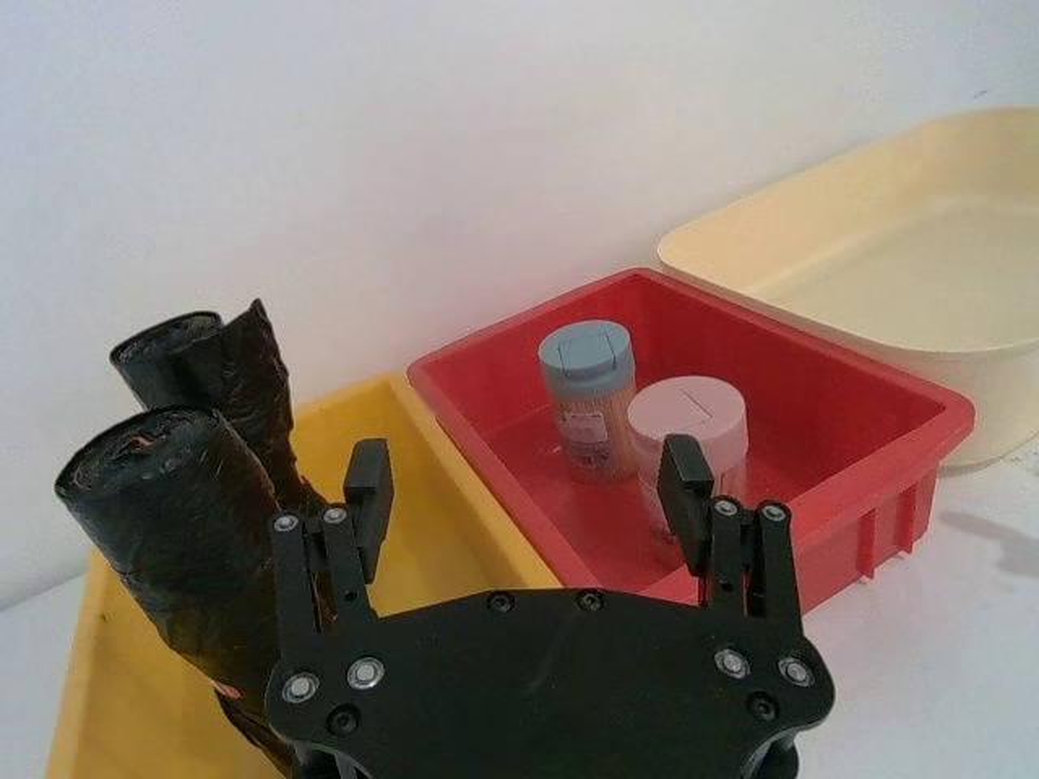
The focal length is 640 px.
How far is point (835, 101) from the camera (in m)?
0.552
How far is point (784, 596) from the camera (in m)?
0.131
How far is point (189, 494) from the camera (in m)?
0.178
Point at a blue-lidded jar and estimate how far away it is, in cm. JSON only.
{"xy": [586, 357], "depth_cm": 33.1}
